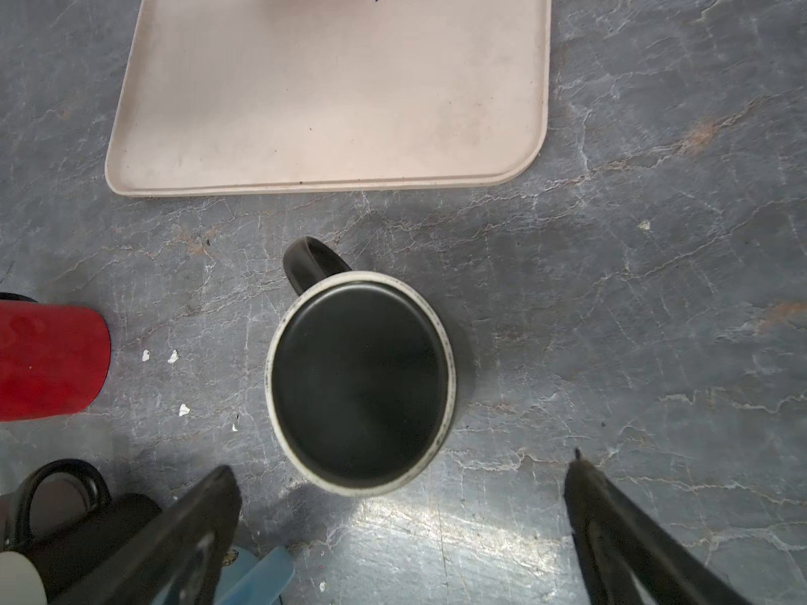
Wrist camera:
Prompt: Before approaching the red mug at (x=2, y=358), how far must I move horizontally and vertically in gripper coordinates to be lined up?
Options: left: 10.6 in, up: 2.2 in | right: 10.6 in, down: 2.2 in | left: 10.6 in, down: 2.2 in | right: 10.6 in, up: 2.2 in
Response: left: 10.6 in, down: 2.2 in

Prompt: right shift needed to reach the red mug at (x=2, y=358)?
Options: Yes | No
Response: No

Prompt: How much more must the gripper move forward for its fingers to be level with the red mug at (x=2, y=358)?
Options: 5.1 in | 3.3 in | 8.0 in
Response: 5.1 in

